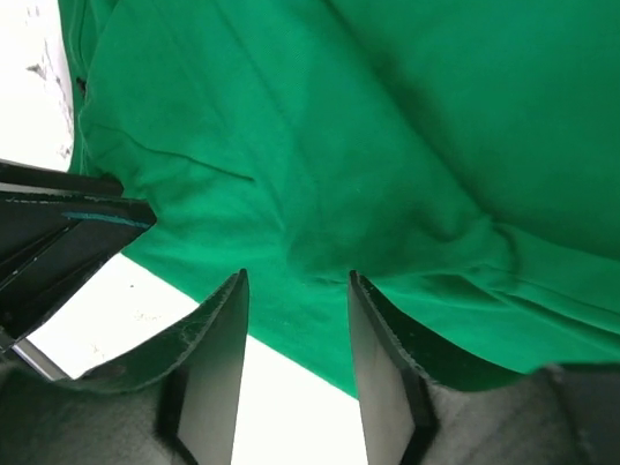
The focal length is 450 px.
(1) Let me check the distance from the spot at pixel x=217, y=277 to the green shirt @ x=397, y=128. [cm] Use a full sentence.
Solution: The green shirt @ x=397, y=128 lies at a distance from the spot at pixel x=217, y=277 of about 12.4 cm.
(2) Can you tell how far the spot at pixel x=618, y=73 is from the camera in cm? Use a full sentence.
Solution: The distance between the lens and the spot at pixel x=618, y=73 is 11.3 cm.
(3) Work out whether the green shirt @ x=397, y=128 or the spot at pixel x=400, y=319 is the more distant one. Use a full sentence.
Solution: Between the green shirt @ x=397, y=128 and the spot at pixel x=400, y=319, the greater distance from the camera belongs to the green shirt @ x=397, y=128.
